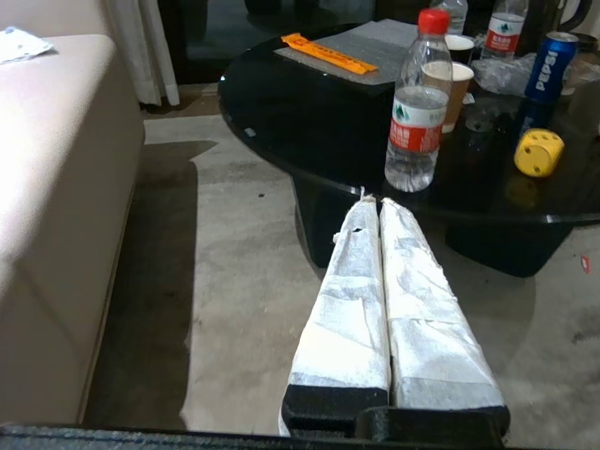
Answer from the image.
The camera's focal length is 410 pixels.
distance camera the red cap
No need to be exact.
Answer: 42 cm
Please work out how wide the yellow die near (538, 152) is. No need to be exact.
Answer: 6 cm
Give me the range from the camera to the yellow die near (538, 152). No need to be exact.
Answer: 56 cm
